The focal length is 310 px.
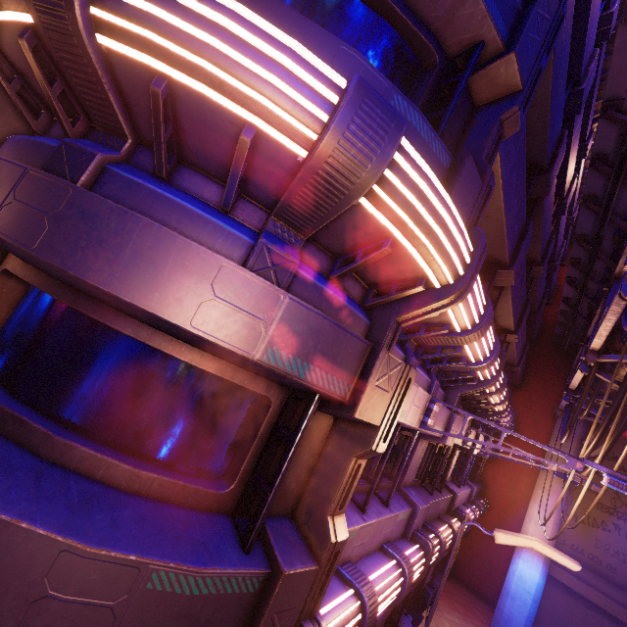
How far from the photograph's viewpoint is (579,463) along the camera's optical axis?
4.52 metres

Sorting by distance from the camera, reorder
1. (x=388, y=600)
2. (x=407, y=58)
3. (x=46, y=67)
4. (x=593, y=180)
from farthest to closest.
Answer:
(x=593, y=180) > (x=388, y=600) > (x=407, y=58) > (x=46, y=67)

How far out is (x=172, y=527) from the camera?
8.98 feet

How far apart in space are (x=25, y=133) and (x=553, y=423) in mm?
24398

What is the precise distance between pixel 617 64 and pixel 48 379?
10648 mm

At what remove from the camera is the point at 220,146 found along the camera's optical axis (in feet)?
9.01

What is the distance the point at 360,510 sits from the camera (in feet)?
17.2

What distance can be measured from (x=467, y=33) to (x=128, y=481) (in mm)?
6170

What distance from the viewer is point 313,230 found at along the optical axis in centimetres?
317

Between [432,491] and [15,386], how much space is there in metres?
9.83

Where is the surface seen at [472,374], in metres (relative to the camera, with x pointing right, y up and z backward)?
(3.54, -1.36, -6.97)

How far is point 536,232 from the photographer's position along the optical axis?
10867 mm

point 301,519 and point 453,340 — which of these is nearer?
point 301,519

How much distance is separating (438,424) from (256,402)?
16.4 feet

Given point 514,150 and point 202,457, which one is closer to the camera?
point 202,457

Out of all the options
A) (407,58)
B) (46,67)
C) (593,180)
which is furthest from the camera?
(593,180)

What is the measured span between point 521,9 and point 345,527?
21.9 feet

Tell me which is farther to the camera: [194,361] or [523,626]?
[523,626]

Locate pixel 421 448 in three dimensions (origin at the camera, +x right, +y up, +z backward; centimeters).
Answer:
(274, -341, -793)

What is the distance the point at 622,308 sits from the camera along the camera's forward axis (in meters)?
5.91

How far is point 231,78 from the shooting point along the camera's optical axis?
2256mm

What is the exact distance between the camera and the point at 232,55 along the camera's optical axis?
2205 mm

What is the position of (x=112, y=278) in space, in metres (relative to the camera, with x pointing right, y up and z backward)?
(-1.56, 0.27, -2.42)
